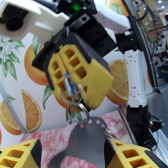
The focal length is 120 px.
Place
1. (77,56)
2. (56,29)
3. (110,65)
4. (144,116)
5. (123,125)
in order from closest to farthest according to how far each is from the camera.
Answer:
1. (77,56)
2. (56,29)
3. (144,116)
4. (123,125)
5. (110,65)

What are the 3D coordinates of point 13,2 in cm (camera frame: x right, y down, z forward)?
(-5.5, -6.8, 6.4)

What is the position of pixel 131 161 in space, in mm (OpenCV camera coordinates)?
(32, 48, 57)

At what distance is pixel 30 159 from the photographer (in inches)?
2.35

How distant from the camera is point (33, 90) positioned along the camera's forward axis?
72.1 cm

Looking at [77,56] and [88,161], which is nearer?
[77,56]

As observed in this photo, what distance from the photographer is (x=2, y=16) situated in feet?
0.225

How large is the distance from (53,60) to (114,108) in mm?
683

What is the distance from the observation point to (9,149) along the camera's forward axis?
0.059 metres

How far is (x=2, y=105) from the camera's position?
683 millimetres

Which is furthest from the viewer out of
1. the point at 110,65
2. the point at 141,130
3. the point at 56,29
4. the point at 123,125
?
the point at 110,65

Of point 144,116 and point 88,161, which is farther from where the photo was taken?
point 88,161

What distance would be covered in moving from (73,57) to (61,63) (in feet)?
0.047

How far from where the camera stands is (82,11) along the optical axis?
11.3 cm

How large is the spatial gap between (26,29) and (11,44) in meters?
0.721

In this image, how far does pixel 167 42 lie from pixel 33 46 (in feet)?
4.146

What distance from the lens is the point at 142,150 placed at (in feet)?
0.210

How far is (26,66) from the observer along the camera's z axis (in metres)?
0.680

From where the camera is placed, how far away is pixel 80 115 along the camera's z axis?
754mm

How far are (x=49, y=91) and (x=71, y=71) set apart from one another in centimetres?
65.1

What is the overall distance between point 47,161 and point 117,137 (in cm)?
33.7

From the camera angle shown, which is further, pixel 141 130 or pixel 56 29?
pixel 141 130

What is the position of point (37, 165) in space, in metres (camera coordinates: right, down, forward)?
(-0.035, 0.065, 0.072)
